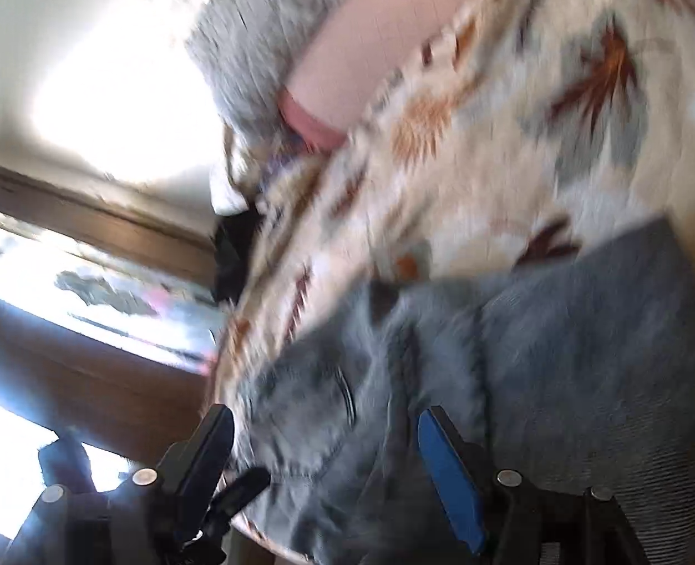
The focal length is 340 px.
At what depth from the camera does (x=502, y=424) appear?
132 millimetres

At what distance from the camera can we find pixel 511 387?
0.446 feet

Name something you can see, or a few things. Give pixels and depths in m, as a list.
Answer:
- jeans (564, 371): 0.118 m

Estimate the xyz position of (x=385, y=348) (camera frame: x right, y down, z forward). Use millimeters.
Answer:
(25, 43, 217)

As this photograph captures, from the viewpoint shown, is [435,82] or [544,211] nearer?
[544,211]

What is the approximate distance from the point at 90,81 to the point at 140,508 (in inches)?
55.49

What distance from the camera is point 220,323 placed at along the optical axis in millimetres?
1369

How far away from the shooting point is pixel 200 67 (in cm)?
69.1

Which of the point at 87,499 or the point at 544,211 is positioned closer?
the point at 87,499

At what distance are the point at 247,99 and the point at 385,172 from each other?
44.9 cm

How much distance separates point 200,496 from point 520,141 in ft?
0.891

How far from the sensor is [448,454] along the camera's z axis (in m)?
0.084

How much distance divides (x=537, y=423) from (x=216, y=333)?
1.387 m

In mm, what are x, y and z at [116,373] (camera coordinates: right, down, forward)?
(-866, 324, 1033)

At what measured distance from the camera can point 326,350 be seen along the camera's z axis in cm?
29.7

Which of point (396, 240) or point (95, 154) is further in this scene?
point (95, 154)

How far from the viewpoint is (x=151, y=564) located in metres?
0.038

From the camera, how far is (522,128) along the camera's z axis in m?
0.214
